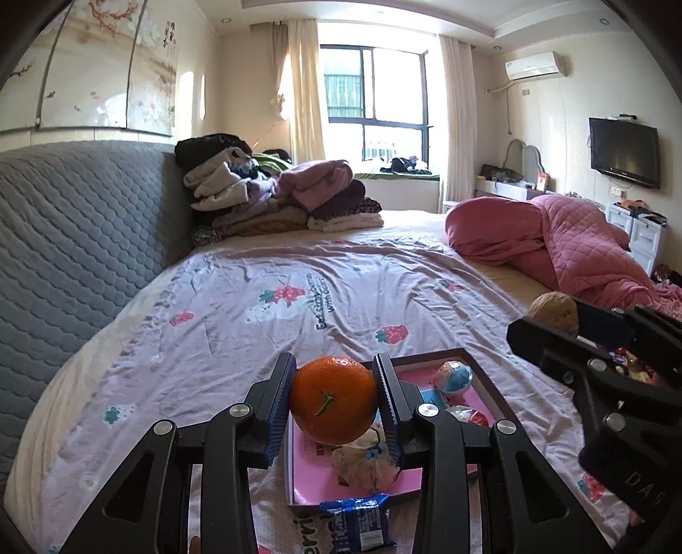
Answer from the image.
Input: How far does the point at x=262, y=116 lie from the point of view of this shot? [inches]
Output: 86.2 in
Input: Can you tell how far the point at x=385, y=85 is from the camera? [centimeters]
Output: 274.8 cm
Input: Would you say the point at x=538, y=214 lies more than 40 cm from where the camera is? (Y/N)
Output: Y
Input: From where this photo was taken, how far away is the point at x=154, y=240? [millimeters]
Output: 866 mm
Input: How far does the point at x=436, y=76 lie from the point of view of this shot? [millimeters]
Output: 2362 mm
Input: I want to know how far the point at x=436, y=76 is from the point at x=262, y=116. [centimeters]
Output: 227.9 cm
